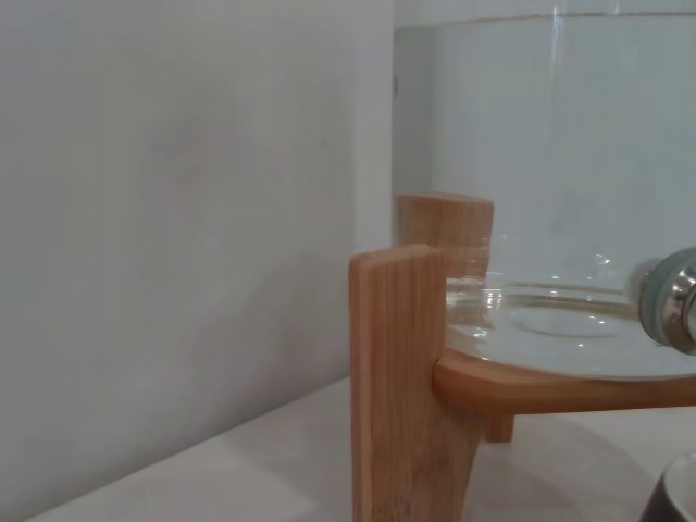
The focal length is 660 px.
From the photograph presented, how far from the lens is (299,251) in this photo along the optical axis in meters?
0.42

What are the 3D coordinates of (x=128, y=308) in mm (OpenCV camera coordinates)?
(-109, 23, 342)

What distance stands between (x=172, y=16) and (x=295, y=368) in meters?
0.23

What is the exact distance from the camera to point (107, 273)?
33.0 centimetres

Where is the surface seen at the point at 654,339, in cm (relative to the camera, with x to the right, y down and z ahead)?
(10.1, 2.4, 21.5)

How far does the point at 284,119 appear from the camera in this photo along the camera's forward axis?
0.39 meters

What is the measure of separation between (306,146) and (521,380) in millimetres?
228

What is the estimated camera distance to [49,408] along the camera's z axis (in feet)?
1.06

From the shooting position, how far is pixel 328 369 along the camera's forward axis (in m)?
0.46

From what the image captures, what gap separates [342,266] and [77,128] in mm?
198

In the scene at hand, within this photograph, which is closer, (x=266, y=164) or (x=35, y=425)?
(x=35, y=425)

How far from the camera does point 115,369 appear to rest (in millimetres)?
344

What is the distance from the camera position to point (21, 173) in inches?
11.51

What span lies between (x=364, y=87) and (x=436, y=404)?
0.25 metres

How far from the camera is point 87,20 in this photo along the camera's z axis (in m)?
0.30

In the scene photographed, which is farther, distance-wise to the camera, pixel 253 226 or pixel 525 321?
pixel 253 226

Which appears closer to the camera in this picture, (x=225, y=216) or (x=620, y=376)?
(x=620, y=376)

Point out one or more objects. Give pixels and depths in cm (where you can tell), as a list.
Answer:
- cup (674, 499)
- stand leg (397, 381): 22.9 cm
- jar (544, 163)
- faucet (674, 310): 20.5 cm
